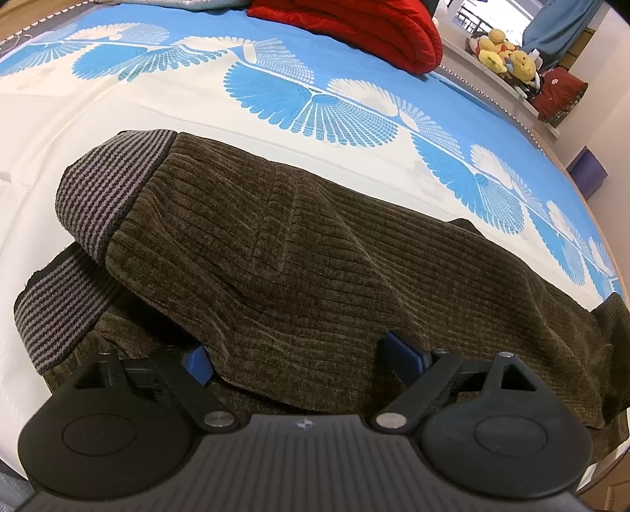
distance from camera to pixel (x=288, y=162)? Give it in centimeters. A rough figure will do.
Approx. 28 cm
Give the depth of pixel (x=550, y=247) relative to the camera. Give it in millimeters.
Approx. 437 mm
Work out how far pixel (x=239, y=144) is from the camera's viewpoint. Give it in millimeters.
Approx. 273 mm
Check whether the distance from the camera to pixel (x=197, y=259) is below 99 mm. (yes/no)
No
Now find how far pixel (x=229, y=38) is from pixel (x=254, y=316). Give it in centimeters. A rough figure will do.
Approx. 57 cm
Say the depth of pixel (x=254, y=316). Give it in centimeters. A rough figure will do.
Approx. 15 cm
